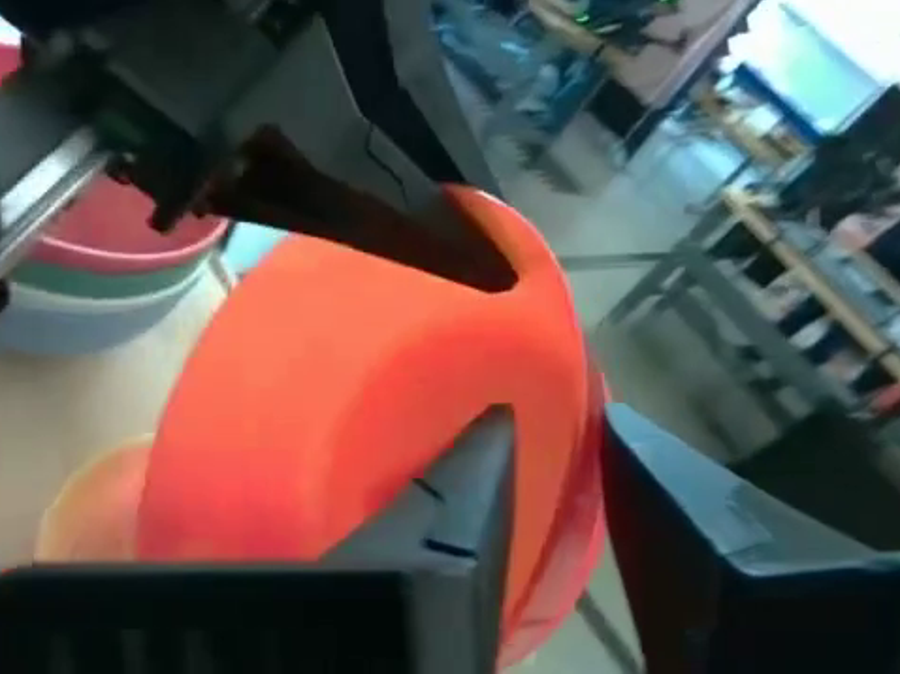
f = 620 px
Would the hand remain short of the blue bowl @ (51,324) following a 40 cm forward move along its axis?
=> no
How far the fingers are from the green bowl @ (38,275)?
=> 28.8 cm
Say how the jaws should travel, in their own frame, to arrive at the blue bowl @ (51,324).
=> 23.8 cm left / 4.6 cm down / 18.8 cm forward
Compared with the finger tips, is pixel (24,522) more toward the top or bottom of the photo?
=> bottom
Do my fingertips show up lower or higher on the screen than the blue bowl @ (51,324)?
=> lower
